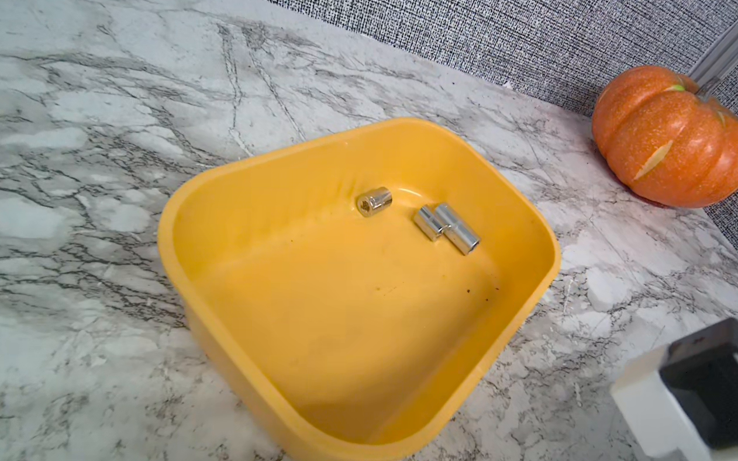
(1) How much farther from the viewer is point (110,413) than point (707,402)?
(1) 278 millimetres
(2) 172 millimetres
(3) 106 millimetres
(4) 66 millimetres
Solution: 4
(2) How much farther from the viewer is point (531,218) than point (288,378)?
(1) 72 millimetres
(2) 37 millimetres
Solution: 1
(3) How much farther from the viewer is point (402,53) than point (195,128)?
(1) 201 millimetres
(2) 97 millimetres
Solution: 1
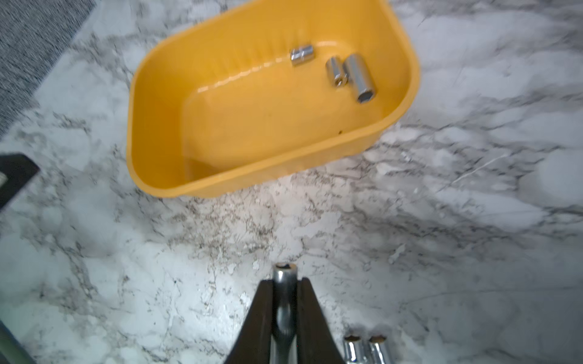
(4) How much farther from the viewer is point (55,228) than point (238,212)?
(1) 34 millimetres
(2) 24 millimetres
(3) 48 millimetres
Solution: 3
